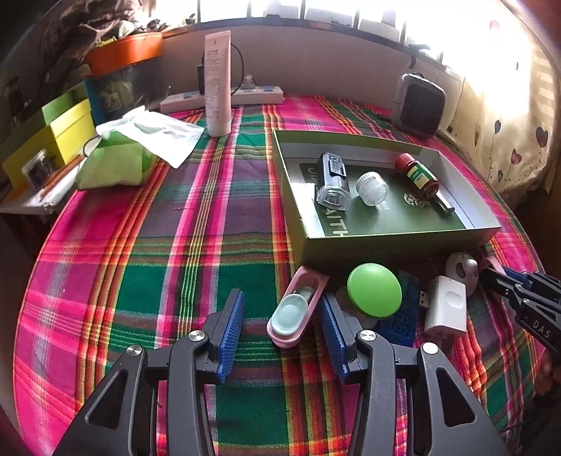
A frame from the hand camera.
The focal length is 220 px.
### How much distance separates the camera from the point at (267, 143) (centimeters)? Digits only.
24.9

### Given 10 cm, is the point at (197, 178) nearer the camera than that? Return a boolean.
False

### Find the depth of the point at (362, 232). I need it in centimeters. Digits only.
16.5

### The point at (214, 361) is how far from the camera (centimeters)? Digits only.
6.9

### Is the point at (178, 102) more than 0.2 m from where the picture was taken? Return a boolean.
True

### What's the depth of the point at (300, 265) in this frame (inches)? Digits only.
5.2

